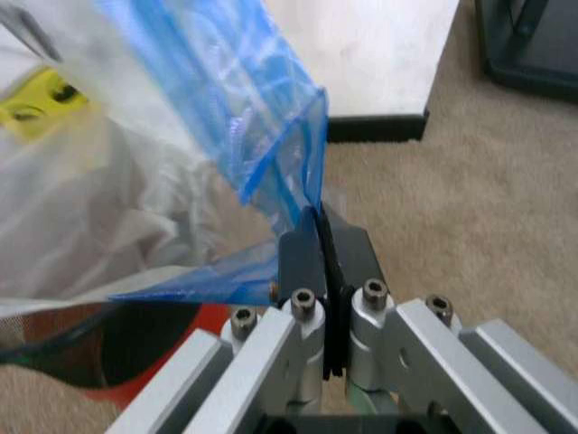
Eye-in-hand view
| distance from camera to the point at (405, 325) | 75 millimetres. |
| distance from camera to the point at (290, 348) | 76 millimetres. |
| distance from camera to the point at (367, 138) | 630 millimetres. |
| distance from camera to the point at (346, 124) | 608 millimetres. |
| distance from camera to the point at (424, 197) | 560 millimetres. |
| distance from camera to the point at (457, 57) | 792 millimetres. |
